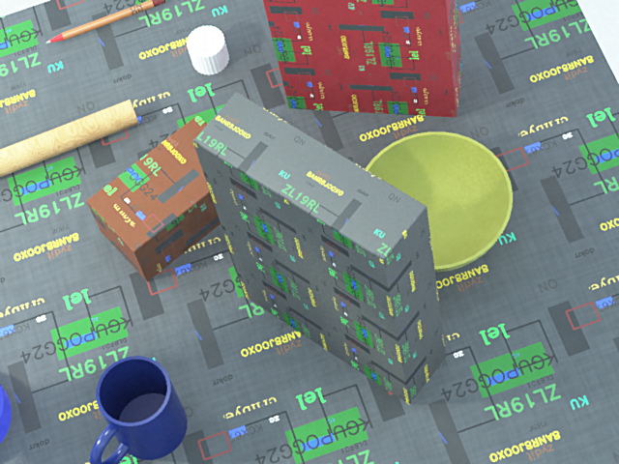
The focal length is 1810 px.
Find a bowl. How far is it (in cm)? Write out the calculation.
Position in the image: (451, 191)
Edges: (412, 135), (489, 248)
Size in the image = √((489 - 412)² + (248 - 135)²) = 137 px
True size ≈ 12.9 cm
Depth = focal length × true size / size in the image = 1810 × 12.9 / 137 = 170.4 cm
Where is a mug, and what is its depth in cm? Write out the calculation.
Position in the image: (135, 402)
Edges: (101, 409), (184, 409)
Size in the image = 184 - 101 = 83 px
True size ≈ 7.4 cm
Depth = focal length × true size / size in the image = 1810 × 7.4 / 83 = 161.4 cm
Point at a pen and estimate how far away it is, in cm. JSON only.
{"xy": [107, 19], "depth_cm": 183.1}
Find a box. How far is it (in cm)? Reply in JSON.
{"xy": [326, 246], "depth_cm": 141.4}
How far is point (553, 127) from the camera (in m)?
1.719
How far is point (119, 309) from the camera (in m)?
1.682
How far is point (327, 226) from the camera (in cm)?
137.8
